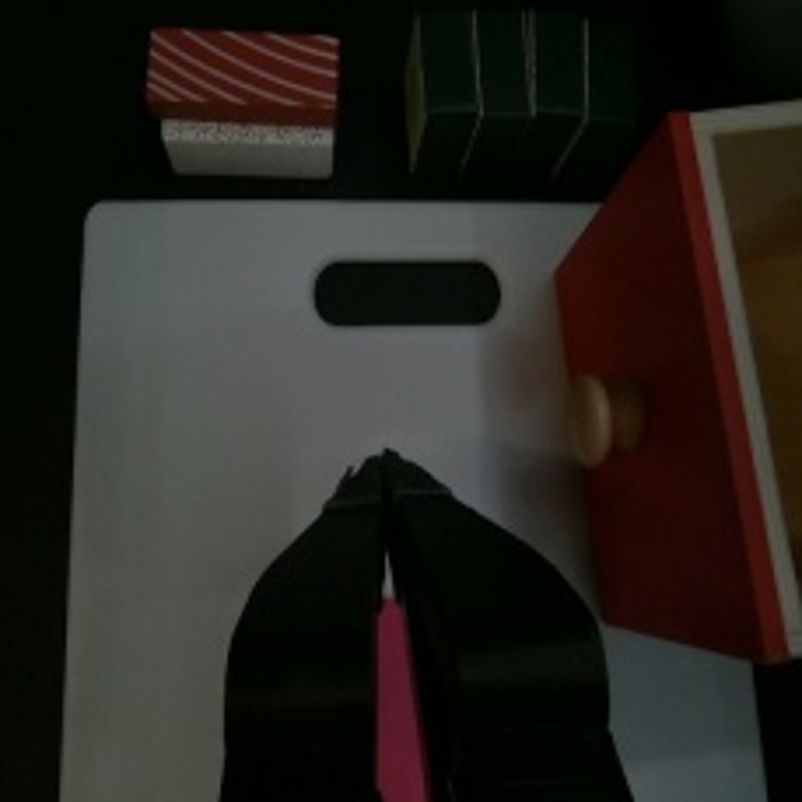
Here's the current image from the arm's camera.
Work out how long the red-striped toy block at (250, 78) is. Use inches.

~2.8 in

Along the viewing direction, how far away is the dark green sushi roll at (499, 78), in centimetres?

~21.5 cm

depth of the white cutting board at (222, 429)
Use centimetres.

~22.1 cm

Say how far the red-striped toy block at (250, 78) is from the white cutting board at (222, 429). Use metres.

~0.104 m

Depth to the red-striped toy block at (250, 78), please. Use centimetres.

~21.3 cm

